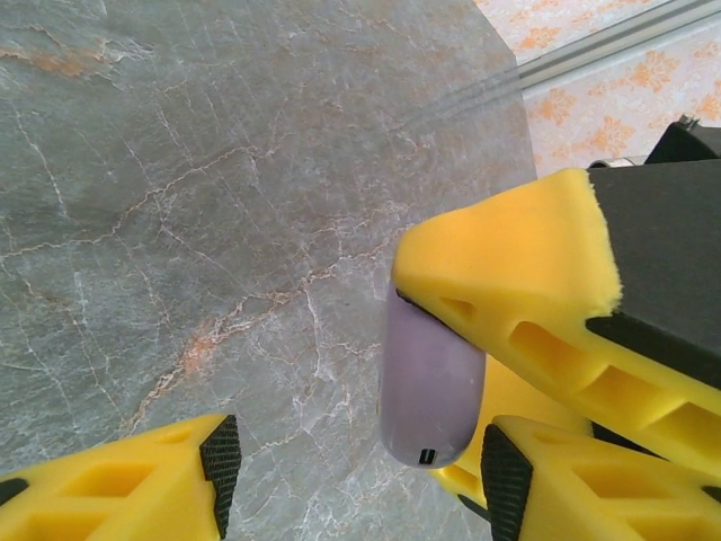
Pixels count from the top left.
### Taking depth into account, what's the distance between the surface at (x=664, y=441) and the surface at (x=504, y=432)?
1.0 inches

### Is the surface at (x=701, y=272) farther from the camera than the surface at (x=170, y=187), or is it the other way around?
the surface at (x=170, y=187)

### Need depth of the surface at (x=504, y=432) from the camera.
3.1 inches

### Who's closer to the camera, the surface at (x=664, y=441) or the surface at (x=257, y=260)?
the surface at (x=664, y=441)

### How distant is the surface at (x=701, y=272) from the surface at (x=170, y=187)?
5.9 inches

### How far does the surface at (x=260, y=207) lie from the point of view of this shot?
7.5 inches

### What distance is the surface at (x=334, y=422) from the camera at?
8.1 inches

